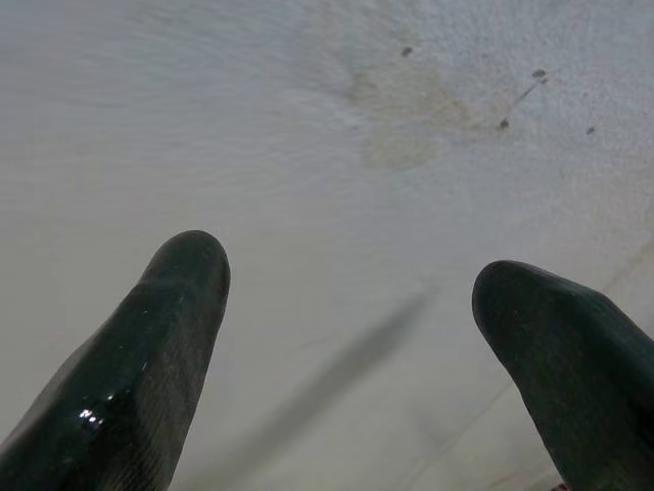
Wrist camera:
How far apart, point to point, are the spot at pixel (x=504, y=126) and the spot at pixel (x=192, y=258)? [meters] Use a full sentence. As the crow flies, the spot at pixel (x=504, y=126) to the spot at pixel (x=192, y=258) is 0.201 meters.
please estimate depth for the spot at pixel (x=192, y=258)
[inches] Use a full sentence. Seen from the camera, the spot at pixel (x=192, y=258) lies at a depth of 3.4 inches.
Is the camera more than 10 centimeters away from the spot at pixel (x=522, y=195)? yes
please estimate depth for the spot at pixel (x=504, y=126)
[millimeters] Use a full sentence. The estimated depth of the spot at pixel (x=504, y=126) from the camera is 228 millimeters.
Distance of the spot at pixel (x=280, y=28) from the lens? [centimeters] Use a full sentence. Looking through the camera, the spot at pixel (x=280, y=28) is about 17.2 centimeters away.
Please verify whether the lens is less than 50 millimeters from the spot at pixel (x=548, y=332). no
